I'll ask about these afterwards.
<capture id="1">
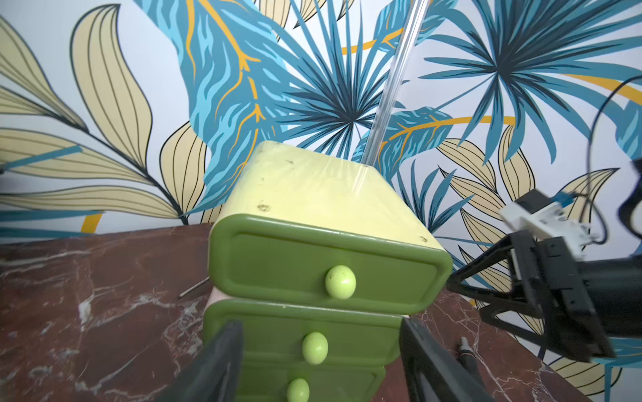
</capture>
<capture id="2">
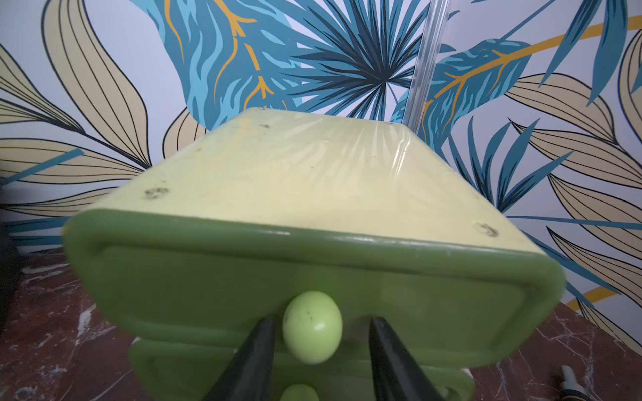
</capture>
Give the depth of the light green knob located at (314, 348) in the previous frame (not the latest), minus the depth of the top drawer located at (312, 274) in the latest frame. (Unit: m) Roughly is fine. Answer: 0.11 metres
